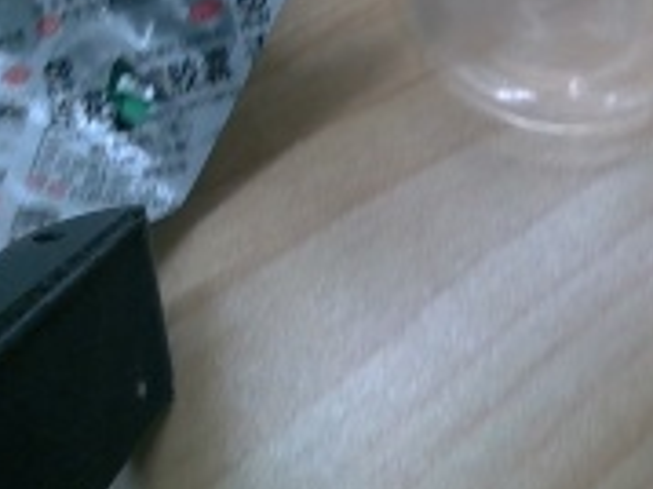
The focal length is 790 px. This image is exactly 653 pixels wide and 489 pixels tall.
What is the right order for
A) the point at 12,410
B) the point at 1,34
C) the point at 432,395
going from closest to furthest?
1. the point at 12,410
2. the point at 432,395
3. the point at 1,34

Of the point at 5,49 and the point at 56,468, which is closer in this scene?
the point at 56,468

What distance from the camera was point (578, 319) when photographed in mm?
97

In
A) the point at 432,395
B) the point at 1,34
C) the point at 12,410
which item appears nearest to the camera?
the point at 12,410

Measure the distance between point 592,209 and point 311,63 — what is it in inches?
1.81

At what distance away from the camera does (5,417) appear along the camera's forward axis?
68 millimetres

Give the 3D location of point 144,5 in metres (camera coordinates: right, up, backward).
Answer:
(-0.023, 0.031, -0.110)

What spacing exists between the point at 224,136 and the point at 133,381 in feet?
0.14

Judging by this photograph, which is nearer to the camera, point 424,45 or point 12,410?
point 12,410

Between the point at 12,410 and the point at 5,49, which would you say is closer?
the point at 12,410

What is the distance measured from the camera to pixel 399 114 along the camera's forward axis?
0.11 metres

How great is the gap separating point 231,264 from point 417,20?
1.73 inches

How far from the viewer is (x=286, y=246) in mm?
107

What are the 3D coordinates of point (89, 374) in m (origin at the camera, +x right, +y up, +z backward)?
(-0.021, -0.012, -0.079)

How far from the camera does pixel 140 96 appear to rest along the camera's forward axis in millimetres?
110

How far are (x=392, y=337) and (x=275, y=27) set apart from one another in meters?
0.05

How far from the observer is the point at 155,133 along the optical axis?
11.0 centimetres

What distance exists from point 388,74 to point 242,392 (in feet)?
0.16

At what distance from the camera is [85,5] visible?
0.11 m

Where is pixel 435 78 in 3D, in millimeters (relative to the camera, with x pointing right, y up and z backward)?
(16, 24, -114)

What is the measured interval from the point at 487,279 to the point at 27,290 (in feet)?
0.17

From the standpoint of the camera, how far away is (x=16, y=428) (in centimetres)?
6.9

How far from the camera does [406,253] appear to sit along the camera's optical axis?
0.10m
